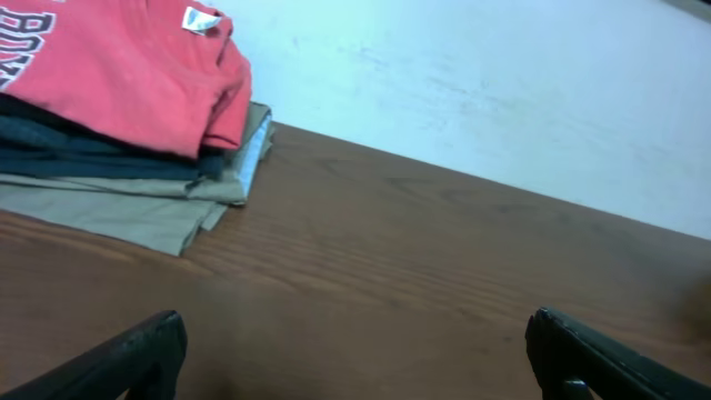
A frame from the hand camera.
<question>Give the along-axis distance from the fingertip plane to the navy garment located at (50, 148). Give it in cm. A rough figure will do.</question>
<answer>23 cm</answer>
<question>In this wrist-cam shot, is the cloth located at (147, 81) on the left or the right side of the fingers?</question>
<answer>Left</answer>
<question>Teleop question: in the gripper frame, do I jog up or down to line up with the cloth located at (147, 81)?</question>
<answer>Up</answer>
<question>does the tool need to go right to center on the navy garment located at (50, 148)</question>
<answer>No</answer>
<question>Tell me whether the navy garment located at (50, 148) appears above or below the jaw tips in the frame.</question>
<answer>Above</answer>
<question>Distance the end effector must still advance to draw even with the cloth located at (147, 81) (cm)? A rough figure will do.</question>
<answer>25 cm</answer>
